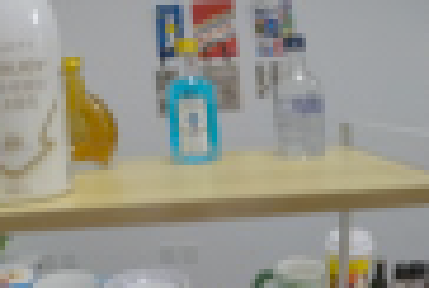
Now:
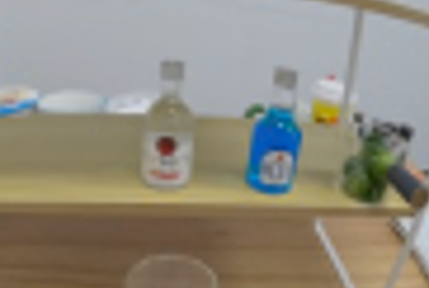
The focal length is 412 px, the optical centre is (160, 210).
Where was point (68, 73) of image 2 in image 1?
hidden
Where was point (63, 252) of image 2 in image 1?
out of view
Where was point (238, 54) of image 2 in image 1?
hidden
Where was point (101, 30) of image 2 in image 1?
hidden
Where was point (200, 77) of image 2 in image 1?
hidden
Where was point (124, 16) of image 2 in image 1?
hidden
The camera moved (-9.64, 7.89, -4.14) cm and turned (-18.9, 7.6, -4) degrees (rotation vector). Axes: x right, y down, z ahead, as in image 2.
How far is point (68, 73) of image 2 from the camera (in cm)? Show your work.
Match in image 1: hidden, so can't triangulate
Estimated depth ~ 203.2 cm
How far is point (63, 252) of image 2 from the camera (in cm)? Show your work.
Match in image 1: out of view, so can't triangulate
Estimated depth ~ 50.6 cm
